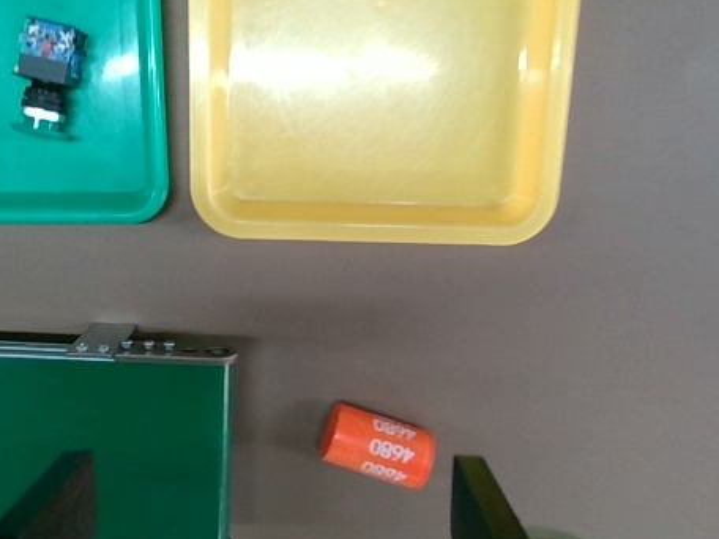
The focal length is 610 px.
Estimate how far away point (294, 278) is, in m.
0.476
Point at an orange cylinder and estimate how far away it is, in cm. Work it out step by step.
Position in the image: (380, 446)
Edges: (326, 429), (432, 463)
Apparent size = √((432 − 326)² + (463 − 429)²) = 111 px
Actual size ≈ 8.7 cm
Depth = focal length × actual size / apparent size = 610 × 8.7 / 111 = 47.8 cm
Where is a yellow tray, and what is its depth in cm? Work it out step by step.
Position in the image: (383, 13)
Edges: (191, 55), (573, 55)
Apparent size = 573 − 191 = 382 px
Actual size ≈ 26.5 cm
Depth = focal length × actual size / apparent size = 610 × 26.5 / 382 = 42.3 cm
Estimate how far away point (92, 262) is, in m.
0.469
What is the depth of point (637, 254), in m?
0.480
